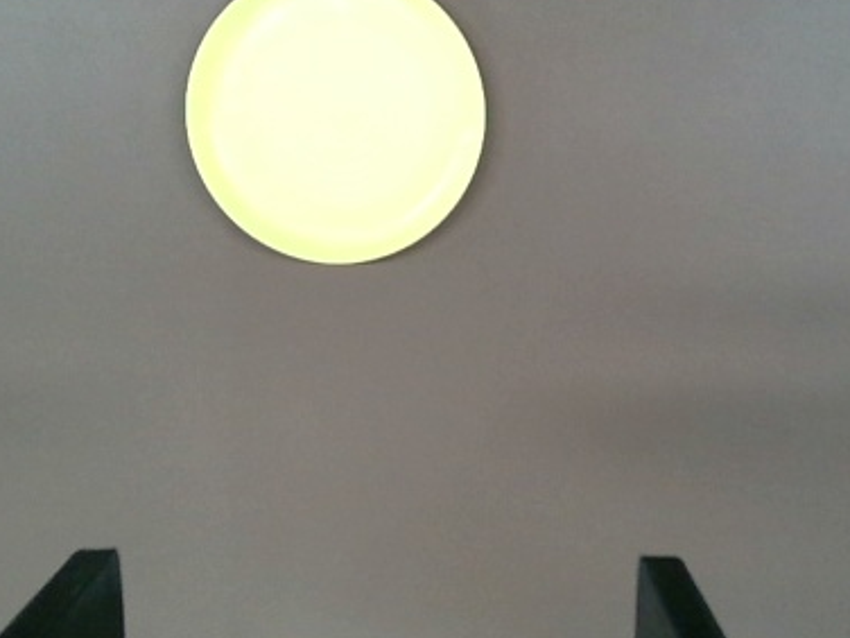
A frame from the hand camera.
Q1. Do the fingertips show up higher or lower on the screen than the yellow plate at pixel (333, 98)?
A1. lower

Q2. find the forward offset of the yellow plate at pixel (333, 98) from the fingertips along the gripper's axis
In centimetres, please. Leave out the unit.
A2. 40.7

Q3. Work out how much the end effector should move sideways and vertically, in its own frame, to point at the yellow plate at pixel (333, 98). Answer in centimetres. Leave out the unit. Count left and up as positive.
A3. +5.7, +11.5

